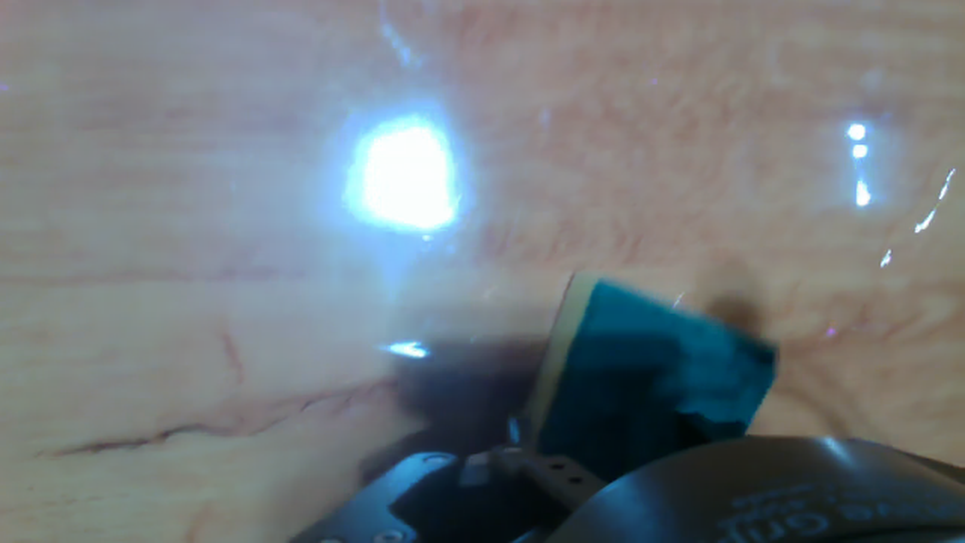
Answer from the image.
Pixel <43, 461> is 0.0cm above the table.
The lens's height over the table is 25.0cm.
